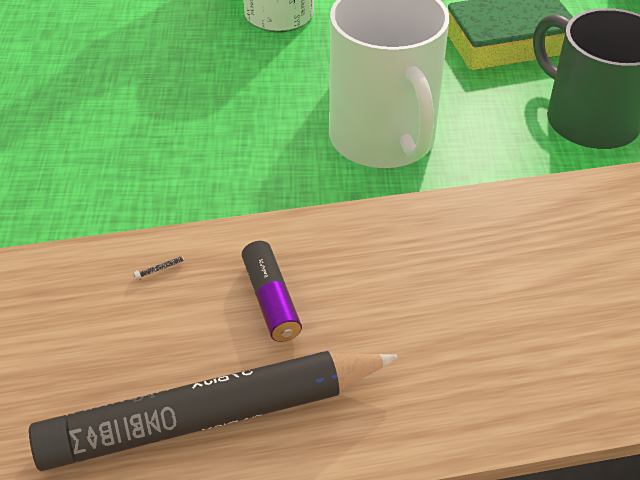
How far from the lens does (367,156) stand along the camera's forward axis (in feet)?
2.35

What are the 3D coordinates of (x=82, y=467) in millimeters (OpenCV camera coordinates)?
(-93, 89, 358)

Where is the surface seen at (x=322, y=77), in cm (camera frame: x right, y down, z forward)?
(0.2, -14.3, 80.4)

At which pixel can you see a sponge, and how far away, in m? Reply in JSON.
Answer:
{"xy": [502, 30], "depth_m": 0.800}

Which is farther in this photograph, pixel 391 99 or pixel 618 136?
pixel 618 136

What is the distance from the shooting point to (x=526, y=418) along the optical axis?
0.37 meters

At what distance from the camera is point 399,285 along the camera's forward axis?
1.387ft

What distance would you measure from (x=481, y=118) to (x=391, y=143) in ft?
0.34

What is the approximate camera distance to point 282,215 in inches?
17.88

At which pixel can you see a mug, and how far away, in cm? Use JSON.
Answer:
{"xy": [590, 83], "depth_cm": 70.0}

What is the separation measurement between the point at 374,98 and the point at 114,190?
211 mm

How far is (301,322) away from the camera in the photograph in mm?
408

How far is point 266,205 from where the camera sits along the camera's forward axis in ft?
2.27

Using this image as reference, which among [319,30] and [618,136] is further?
[319,30]

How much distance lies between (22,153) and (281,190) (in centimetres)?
21.4

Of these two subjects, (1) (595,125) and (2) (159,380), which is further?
(1) (595,125)

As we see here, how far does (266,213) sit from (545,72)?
411 millimetres

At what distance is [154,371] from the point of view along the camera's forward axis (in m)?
0.39

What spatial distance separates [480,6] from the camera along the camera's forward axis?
32.55 inches
